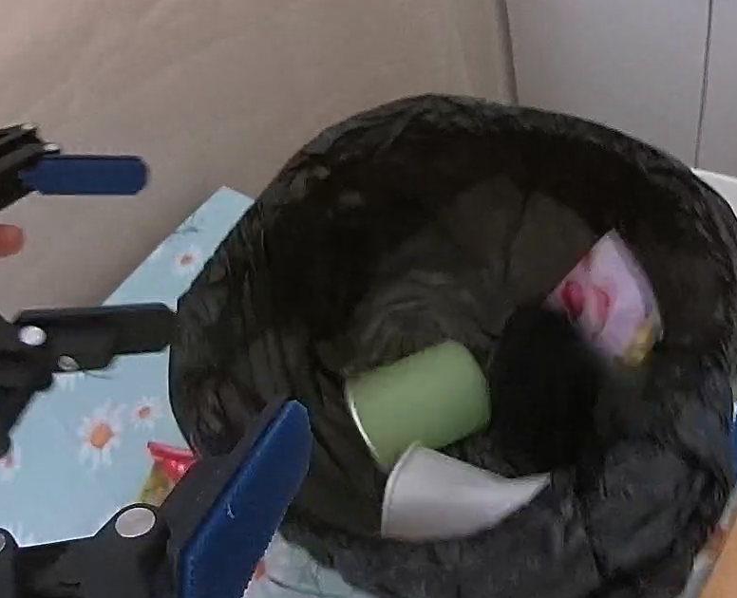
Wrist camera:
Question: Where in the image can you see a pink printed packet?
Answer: <607, 302>

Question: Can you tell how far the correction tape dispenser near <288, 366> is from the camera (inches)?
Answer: not found

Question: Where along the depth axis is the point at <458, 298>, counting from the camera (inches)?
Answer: 15.9

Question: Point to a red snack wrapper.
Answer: <170, 458>

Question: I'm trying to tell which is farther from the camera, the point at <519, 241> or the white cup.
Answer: point at <519, 241>

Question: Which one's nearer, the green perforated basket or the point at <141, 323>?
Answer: no green perforated basket visible

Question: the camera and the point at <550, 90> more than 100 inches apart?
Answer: no

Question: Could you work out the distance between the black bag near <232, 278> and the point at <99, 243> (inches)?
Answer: 15.7

